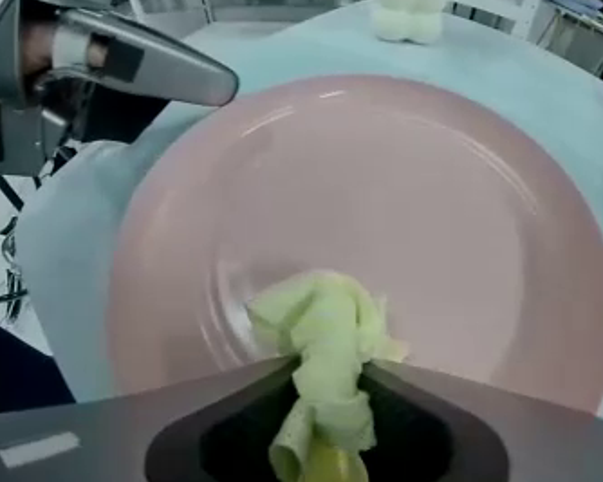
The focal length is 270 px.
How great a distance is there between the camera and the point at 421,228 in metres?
0.148

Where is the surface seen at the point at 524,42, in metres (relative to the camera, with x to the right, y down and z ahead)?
(0.344, -0.310, 0.280)

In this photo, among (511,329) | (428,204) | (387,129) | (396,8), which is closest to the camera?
(511,329)

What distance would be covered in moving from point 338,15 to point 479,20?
153.1cm

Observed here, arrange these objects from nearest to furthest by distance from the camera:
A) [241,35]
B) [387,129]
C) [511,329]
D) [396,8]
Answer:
[511,329] → [387,129] → [396,8] → [241,35]

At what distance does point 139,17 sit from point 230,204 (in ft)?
6.278

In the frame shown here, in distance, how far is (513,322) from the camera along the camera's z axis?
0.371 feet

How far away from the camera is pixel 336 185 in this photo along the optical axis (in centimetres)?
16.8

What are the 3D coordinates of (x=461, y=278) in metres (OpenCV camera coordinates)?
(0.084, 0.021, 0.130)

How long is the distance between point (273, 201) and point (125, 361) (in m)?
0.114

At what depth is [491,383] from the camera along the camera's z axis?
0.337 feet

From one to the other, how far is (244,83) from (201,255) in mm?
195

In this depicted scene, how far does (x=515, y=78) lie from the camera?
8.97 inches

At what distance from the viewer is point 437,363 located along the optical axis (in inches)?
4.45

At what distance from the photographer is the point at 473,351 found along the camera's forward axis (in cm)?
11.2

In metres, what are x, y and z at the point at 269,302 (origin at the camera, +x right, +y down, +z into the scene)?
(-0.014, 0.027, 0.120)

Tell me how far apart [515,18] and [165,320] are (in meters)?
1.176

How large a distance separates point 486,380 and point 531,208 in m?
0.103

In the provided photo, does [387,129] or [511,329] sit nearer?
[511,329]

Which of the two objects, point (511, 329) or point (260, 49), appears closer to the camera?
point (511, 329)

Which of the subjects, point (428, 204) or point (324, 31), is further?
point (324, 31)

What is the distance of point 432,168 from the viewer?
0.165 metres

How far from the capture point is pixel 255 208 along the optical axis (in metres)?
0.161
